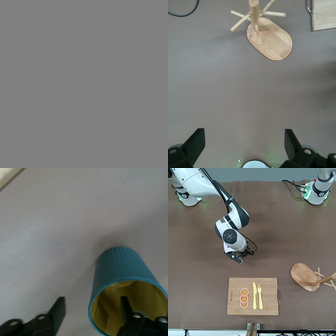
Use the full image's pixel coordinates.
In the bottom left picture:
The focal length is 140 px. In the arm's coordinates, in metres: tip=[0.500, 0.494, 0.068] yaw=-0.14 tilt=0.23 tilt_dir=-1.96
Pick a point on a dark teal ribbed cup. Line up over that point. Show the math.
Dark teal ribbed cup: at (121, 266)
Going straight down, the gripper lands at: (92, 301)
Gap right in the picture ≈ 0.032 m
Gap up in the picture ≈ 0.049 m
Picture right, in the arm's axes = (cos(yaw), sin(yaw)) = (cos(-0.14), sin(-0.14)) = (0.990, -0.140)
Picture up, in the arm's axes = (-sin(yaw), cos(yaw)) = (0.140, 0.990)
Move = gap right × picture right + gap up × picture up = 0.032 × (0.990, -0.140) + 0.049 × (0.140, 0.990) = (0.039, 0.044) m
Goal = tip + move = (0.500, 0.494) + (0.039, 0.044) = (0.539, 0.538) m
Length of the move = √(0.039² + 0.044²) = 0.059 m
Lined up to begin with (within 0.02 m)? 0.059 ≥ 0.02, so no
